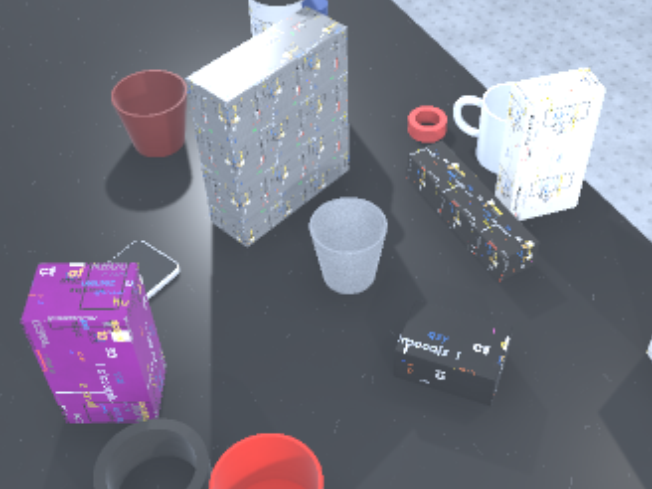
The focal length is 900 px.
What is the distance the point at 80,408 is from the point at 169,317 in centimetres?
14.3

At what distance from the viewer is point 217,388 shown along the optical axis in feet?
2.905

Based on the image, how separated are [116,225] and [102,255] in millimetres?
46

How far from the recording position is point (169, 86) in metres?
1.115

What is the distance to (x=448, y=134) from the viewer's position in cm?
112.9

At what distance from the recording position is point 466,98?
1067 millimetres

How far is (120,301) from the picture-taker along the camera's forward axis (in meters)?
0.758

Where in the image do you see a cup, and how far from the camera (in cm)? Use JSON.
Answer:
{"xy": [348, 235], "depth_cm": 97.5}

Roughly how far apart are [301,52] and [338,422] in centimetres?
36.9

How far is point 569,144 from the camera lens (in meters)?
0.952

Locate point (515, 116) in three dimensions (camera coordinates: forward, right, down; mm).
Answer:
(928, 199, -135)

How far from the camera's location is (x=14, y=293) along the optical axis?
0.975 meters

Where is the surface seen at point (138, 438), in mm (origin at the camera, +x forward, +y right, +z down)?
(806, -166, 171)

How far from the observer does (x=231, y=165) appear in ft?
3.025
